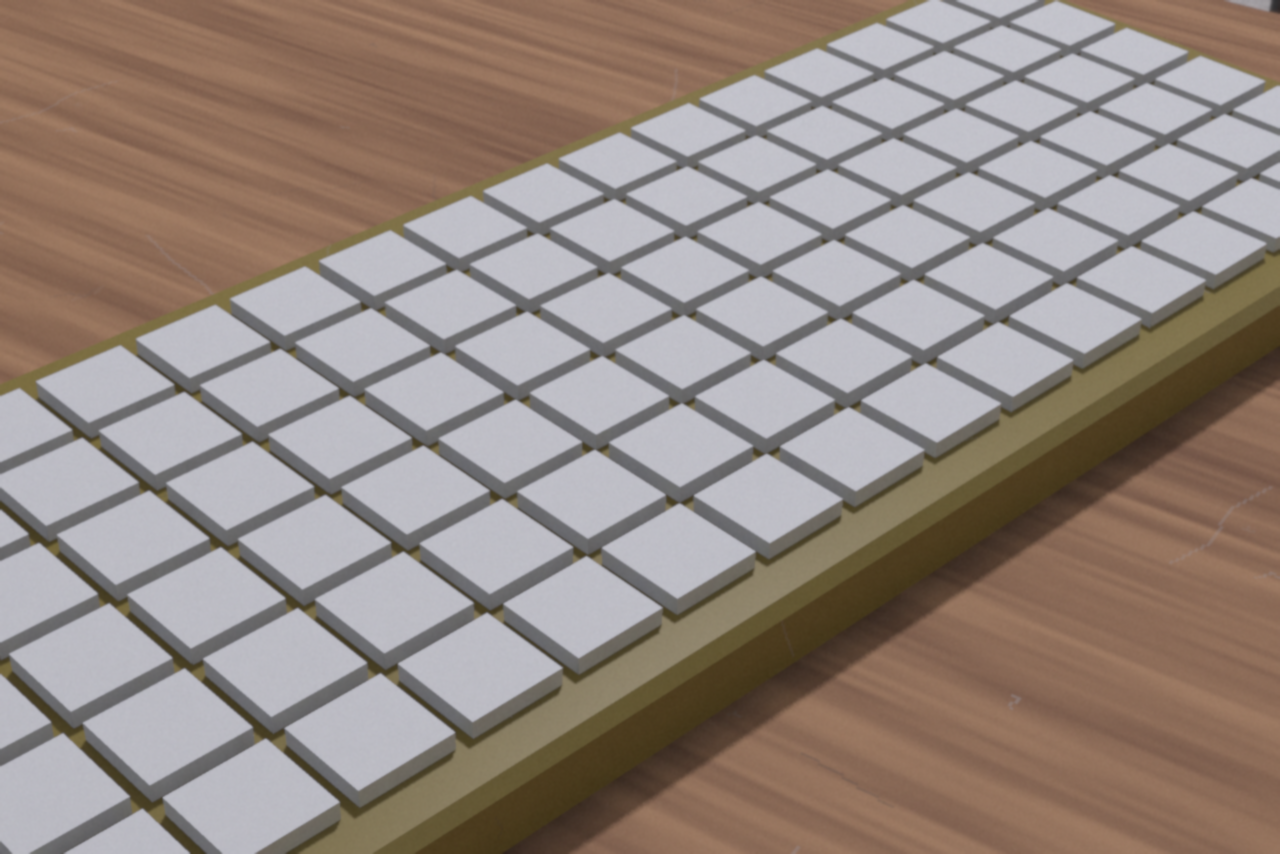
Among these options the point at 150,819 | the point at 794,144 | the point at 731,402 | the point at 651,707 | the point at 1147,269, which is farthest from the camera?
the point at 794,144

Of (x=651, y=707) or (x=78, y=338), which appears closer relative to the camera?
(x=651, y=707)

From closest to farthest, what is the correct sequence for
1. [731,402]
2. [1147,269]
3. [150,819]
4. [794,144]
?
[150,819] < [731,402] < [1147,269] < [794,144]

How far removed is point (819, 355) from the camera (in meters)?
0.366

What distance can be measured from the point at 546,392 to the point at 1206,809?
122mm

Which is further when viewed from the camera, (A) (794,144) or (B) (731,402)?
(A) (794,144)

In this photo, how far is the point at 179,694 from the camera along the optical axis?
29.6 centimetres

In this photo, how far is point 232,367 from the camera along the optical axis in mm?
365

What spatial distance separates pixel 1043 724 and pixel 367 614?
99mm

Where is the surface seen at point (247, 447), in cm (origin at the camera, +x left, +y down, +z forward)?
(6.1, 0.3, 34.3)

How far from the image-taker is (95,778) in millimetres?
283

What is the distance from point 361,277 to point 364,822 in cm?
13.1

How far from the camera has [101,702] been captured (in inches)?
11.67

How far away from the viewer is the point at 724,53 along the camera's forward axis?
50.1 centimetres

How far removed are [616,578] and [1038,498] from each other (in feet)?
0.262

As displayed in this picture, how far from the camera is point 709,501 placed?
1.092ft

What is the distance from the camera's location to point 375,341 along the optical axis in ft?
1.210

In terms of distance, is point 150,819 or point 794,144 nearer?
point 150,819

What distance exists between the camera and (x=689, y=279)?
386 millimetres

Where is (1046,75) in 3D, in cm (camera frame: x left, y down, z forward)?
(-8.4, -7.3, 45.4)

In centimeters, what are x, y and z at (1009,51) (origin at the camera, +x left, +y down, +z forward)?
(-7.8, -7.9, 46.4)

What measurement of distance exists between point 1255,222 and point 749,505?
13.1cm

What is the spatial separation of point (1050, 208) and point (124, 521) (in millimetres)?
186
